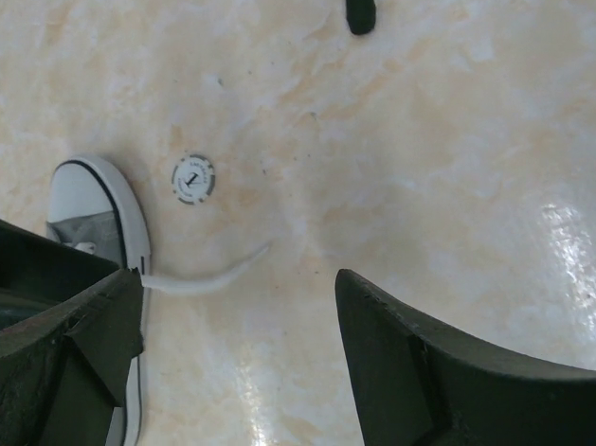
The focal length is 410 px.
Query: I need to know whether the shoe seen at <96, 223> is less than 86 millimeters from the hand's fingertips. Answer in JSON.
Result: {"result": false}
